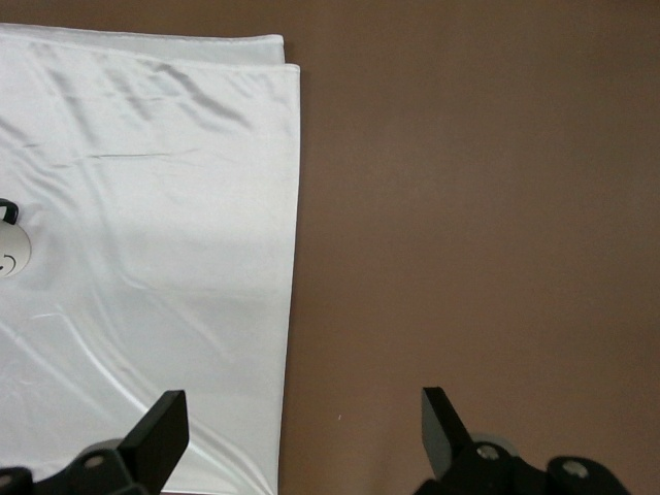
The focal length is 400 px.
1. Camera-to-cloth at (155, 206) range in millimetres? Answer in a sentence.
Looking through the camera, the cloth at (155, 206) is about 587 millimetres away.
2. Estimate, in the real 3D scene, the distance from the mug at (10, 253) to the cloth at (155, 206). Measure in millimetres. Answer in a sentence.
A straight line from the mug at (10, 253) to the cloth at (155, 206) would be 206 millimetres long.
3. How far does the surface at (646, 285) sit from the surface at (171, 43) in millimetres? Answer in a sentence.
Measured in 3D, the distance from the surface at (171, 43) to the surface at (646, 285) is 800 millimetres.
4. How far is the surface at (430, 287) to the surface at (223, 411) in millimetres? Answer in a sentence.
distance from the surface at (430, 287) to the surface at (223, 411) is roughly 381 millimetres
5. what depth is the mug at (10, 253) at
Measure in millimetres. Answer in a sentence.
The mug at (10, 253) lies at roughly 558 millimetres from the camera.
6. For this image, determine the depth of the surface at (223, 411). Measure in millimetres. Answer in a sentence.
The surface at (223, 411) is at a depth of 630 millimetres.
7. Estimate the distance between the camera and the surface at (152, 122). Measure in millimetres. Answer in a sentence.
Seen from the camera, the surface at (152, 122) lies at a depth of 570 millimetres.
